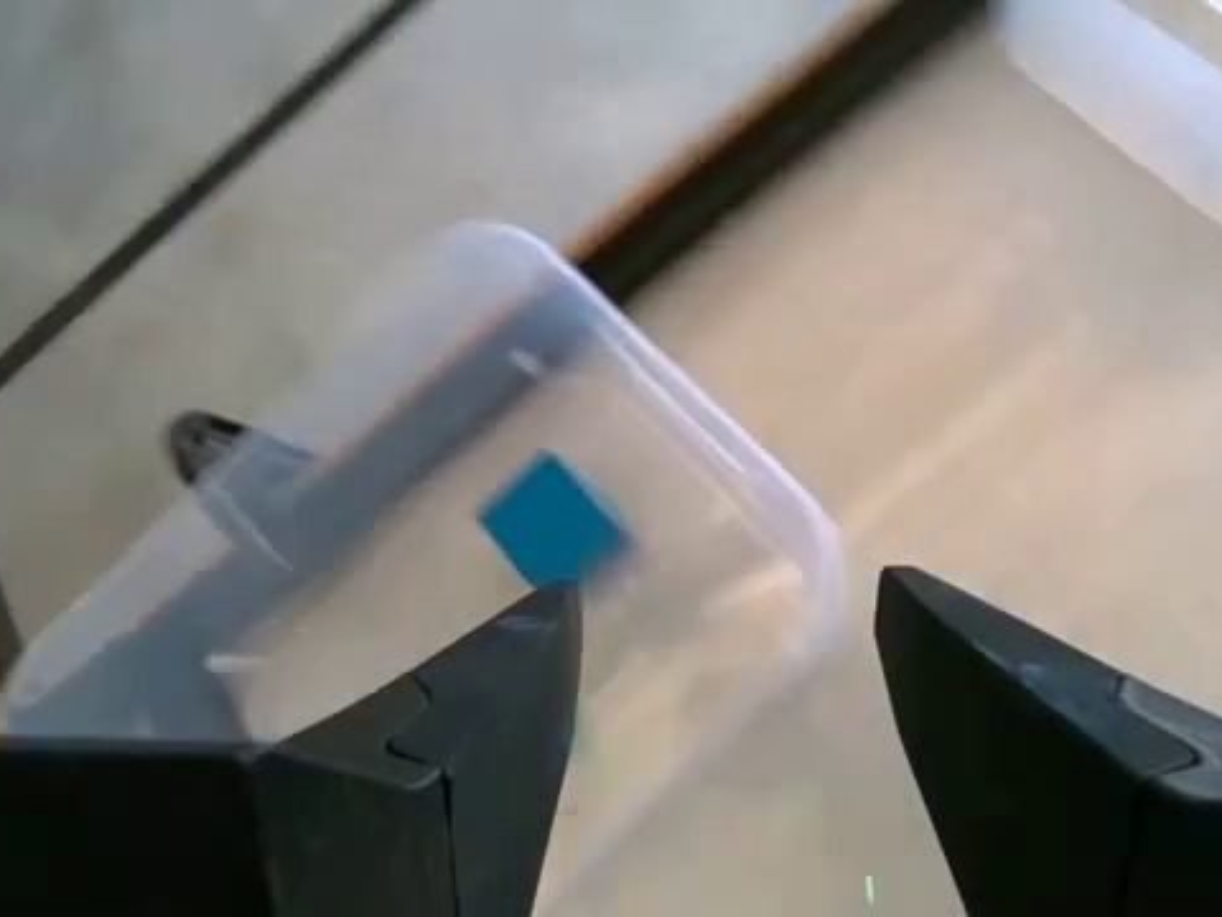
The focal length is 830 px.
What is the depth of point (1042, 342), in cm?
24.4
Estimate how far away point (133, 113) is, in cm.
133.1
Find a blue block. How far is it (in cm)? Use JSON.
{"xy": [553, 526], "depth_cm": 24.4}
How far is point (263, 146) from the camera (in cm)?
120.2
